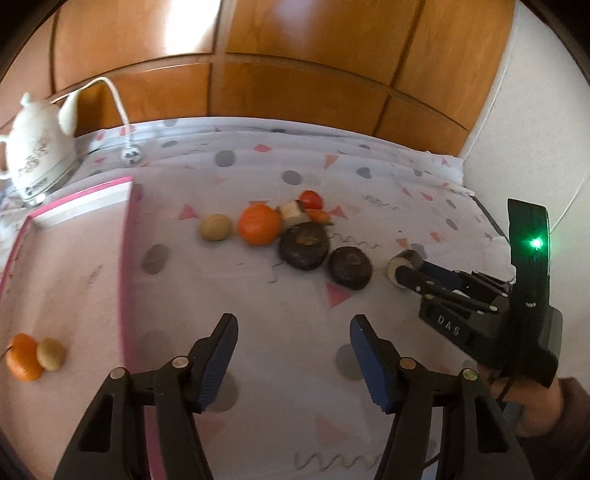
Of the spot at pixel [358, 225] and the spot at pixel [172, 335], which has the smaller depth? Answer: Going with the spot at pixel [172, 335].
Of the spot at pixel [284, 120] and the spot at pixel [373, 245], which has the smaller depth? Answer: Going with the spot at pixel [373, 245].
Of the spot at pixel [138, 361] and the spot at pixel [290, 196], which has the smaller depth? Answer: Going with the spot at pixel [138, 361].
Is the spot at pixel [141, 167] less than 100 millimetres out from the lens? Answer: No
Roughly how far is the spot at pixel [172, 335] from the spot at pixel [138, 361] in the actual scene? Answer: Best guess: 35 millimetres.
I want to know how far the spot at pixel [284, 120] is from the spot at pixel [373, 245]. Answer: Straight line: 338 millimetres.
